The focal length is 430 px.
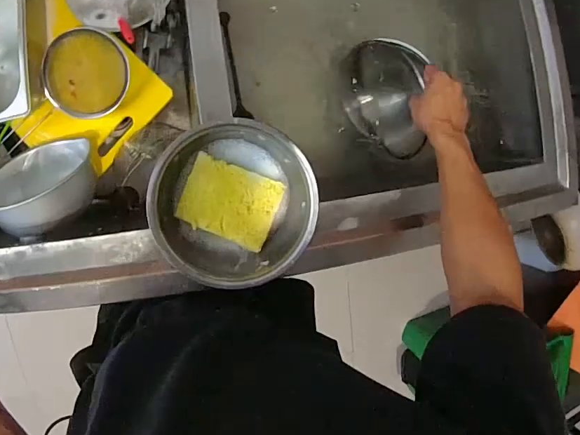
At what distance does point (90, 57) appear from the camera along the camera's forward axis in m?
0.617

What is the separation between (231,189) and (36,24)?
0.501m

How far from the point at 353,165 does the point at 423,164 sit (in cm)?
11.8

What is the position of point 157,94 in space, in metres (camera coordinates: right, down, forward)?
(-0.216, -0.200, 0.661)

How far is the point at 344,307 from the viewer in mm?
1501

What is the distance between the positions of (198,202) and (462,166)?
0.305 m

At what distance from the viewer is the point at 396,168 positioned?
67.3cm

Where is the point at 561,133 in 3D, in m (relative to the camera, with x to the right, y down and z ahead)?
(0.475, -0.132, 0.625)

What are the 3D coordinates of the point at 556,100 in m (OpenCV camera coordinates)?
(0.466, -0.187, 0.620)

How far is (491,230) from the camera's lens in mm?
421

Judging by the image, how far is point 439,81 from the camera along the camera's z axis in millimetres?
541

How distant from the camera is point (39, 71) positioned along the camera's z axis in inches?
23.56

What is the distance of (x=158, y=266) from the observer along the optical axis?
493 mm

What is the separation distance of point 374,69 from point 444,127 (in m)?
0.273

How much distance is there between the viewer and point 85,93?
0.638 metres

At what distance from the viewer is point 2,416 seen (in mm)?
372
